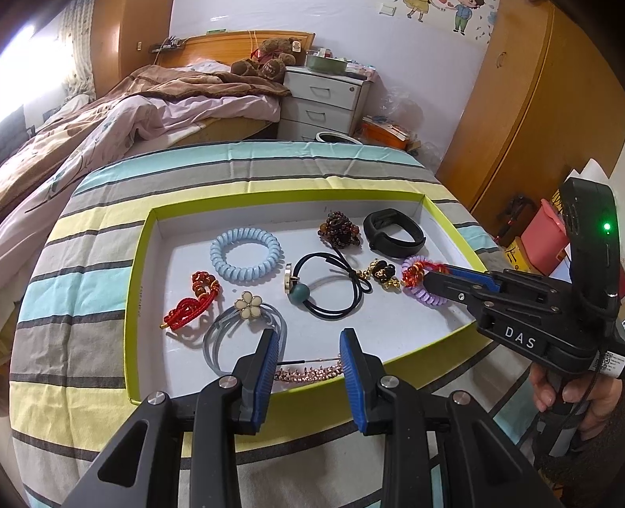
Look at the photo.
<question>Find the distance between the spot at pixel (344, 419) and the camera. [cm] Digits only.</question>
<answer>11.9</answer>
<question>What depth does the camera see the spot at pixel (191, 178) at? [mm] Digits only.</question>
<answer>253</answer>
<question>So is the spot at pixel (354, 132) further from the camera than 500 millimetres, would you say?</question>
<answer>Yes.</answer>
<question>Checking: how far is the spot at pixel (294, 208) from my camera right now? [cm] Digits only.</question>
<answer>21.5</answer>
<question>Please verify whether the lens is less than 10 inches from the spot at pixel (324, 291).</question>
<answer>Yes.</answer>
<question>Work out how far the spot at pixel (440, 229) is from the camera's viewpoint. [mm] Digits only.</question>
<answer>237</answer>
